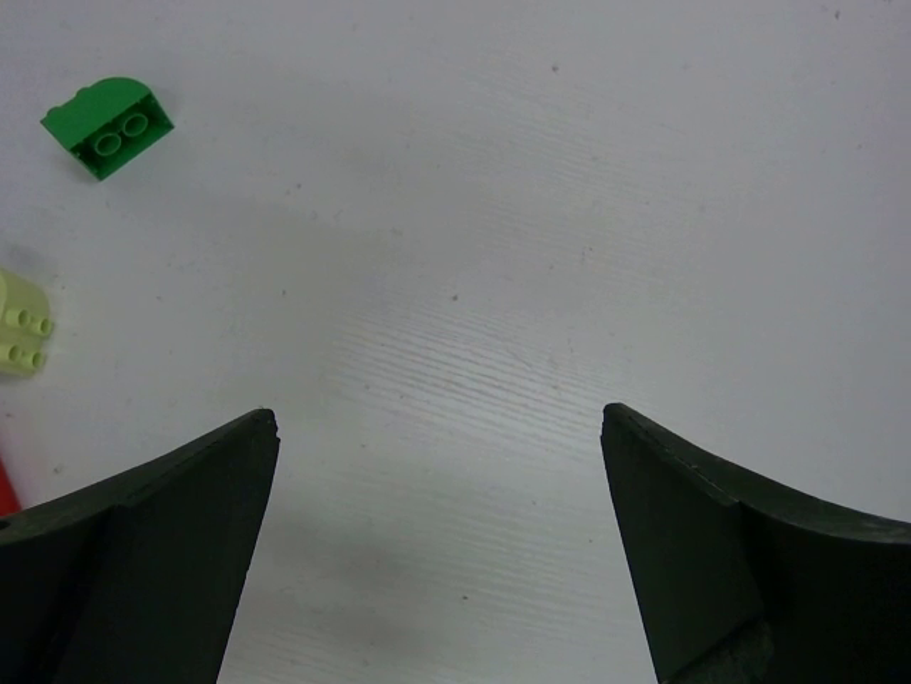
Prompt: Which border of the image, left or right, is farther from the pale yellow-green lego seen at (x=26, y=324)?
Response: right

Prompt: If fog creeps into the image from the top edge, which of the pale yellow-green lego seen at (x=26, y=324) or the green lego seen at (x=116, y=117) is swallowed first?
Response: the green lego

